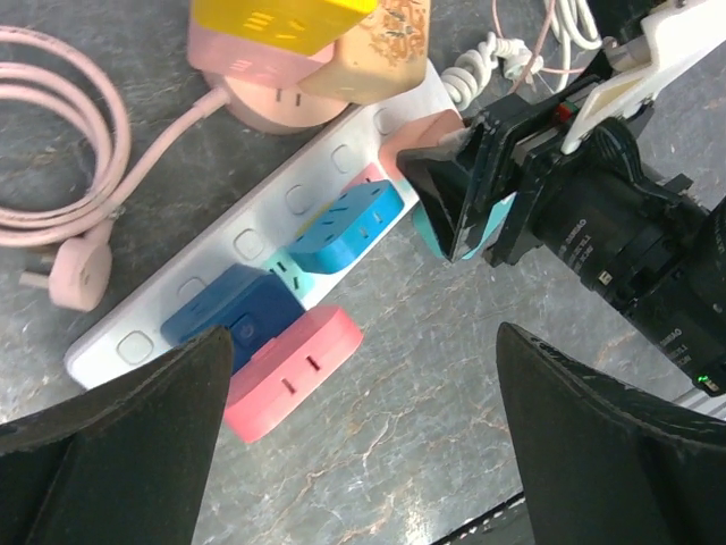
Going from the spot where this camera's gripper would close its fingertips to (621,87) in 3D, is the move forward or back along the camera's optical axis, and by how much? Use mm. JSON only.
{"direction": "forward", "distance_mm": 32}

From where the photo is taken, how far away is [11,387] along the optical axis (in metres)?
0.26

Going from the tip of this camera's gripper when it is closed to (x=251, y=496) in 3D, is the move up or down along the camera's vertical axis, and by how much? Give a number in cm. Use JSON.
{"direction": "down", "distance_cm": 13.6}

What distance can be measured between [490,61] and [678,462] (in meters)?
0.37

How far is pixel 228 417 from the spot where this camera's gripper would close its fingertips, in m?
0.08

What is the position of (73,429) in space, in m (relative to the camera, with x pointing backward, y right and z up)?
(-0.074, -0.044, -0.024)

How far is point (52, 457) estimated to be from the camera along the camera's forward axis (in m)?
0.06

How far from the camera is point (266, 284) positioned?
24.4 centimetres

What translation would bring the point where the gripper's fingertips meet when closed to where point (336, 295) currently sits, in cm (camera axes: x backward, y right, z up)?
(-21.0, -1.9, 0.2)

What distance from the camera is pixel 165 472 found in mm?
99

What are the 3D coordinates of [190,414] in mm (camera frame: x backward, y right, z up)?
(-113, -40, -33)

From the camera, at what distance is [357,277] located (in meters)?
0.37

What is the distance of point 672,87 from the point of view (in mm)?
575

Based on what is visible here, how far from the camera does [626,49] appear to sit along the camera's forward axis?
16.7 cm

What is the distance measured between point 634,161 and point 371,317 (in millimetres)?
217

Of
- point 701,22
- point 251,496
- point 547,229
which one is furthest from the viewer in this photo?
point 251,496

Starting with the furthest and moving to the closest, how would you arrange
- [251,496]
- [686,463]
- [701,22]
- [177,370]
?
1. [251,496]
2. [701,22]
3. [177,370]
4. [686,463]

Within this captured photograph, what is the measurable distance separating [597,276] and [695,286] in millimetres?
42

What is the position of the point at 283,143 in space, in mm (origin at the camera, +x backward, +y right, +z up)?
(-327, -53, 86)

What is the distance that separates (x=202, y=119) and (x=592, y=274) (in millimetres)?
236

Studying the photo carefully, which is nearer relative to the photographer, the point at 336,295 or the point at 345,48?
the point at 345,48

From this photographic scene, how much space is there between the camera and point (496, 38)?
0.39 m

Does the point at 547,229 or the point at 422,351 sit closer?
the point at 547,229

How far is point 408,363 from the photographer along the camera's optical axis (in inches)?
15.74

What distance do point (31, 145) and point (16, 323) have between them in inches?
3.68

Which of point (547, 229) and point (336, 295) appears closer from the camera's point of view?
point (547, 229)

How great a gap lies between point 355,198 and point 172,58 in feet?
0.44
